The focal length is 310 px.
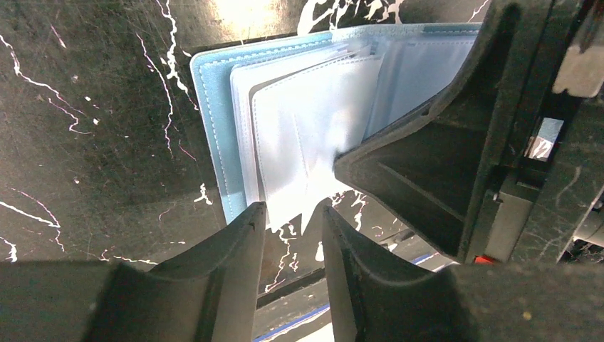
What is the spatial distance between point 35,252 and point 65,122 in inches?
2.76

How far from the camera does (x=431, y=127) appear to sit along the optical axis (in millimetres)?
113

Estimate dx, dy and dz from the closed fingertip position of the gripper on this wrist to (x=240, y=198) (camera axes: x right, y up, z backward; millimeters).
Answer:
(-27, 5, -12)

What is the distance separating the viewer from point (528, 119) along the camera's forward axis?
0.264 ft

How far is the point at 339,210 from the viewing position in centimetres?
22.2

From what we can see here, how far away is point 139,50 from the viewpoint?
0.337 feet

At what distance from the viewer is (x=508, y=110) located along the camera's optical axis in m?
0.08

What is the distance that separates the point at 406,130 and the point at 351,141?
0.05 metres

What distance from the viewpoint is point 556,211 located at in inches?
3.08

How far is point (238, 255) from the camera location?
0.283ft

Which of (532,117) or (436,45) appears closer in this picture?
(532,117)

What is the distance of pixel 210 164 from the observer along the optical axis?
0.15 meters

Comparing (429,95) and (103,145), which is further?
(429,95)

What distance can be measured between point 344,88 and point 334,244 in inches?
2.82

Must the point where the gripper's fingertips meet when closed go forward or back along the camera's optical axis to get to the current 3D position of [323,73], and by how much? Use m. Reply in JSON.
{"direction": "back", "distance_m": 0.022}

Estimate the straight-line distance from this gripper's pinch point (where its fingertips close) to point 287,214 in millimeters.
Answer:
37

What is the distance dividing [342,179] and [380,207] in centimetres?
8.5

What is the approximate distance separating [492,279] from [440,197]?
0.10m

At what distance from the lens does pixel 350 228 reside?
11.1cm

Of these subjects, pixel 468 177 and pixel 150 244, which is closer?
pixel 468 177

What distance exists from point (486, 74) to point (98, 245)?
0.17m

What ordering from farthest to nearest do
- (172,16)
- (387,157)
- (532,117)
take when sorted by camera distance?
(387,157)
(172,16)
(532,117)

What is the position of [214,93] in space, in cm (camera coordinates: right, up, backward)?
(-3.2, 3.1, -11.9)

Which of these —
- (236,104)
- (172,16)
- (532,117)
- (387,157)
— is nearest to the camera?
(532,117)

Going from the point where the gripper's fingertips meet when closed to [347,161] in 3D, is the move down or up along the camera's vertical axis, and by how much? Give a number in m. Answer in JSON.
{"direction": "up", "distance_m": 0.024}

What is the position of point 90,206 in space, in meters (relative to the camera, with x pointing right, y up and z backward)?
(-0.090, -0.014, -0.133)

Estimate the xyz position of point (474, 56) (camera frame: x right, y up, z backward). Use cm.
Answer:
(4.8, 3.2, -8.2)
